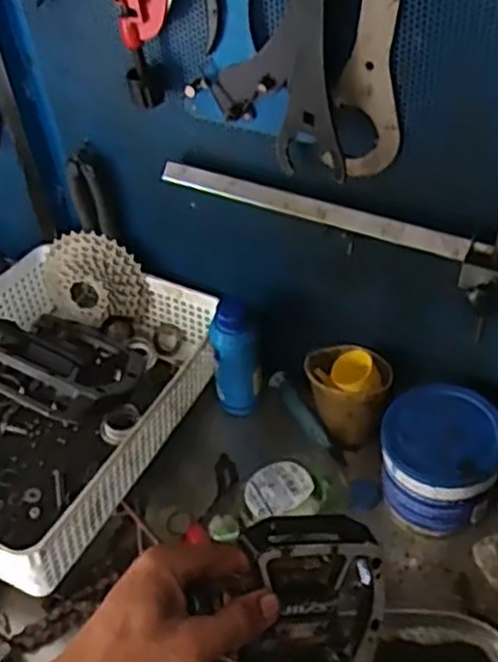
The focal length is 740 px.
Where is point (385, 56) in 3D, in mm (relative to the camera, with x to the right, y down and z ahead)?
(95, -192, 514)

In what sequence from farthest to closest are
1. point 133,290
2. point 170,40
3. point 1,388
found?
point 133,290
point 170,40
point 1,388

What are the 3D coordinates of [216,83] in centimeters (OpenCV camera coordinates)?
(-2.6, -19.6, 57.7)

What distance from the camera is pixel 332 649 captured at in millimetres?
475

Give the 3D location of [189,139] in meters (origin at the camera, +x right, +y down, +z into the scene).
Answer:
(-0.053, -0.173, 0.659)

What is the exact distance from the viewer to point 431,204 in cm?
56.8

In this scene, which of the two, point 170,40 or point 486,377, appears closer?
point 170,40

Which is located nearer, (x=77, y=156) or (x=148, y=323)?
(x=77, y=156)

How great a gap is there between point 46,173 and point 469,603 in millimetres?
583

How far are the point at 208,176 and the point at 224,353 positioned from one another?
17.3 cm

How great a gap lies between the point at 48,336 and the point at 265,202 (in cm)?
21.4

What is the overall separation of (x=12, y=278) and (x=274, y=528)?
18.57 inches

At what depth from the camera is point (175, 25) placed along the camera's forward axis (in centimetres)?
58.3

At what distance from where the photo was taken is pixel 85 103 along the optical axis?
0.697 metres

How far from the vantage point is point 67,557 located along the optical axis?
0.618m

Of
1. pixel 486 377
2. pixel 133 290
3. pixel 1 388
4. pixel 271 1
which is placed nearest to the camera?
pixel 1 388

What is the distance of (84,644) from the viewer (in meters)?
0.406

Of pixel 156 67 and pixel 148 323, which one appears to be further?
pixel 148 323

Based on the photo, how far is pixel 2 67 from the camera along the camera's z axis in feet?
2.284

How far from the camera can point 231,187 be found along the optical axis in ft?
2.085

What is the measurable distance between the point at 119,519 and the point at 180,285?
0.803 feet

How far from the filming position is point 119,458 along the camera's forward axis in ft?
2.098

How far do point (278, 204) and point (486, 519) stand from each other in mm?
336
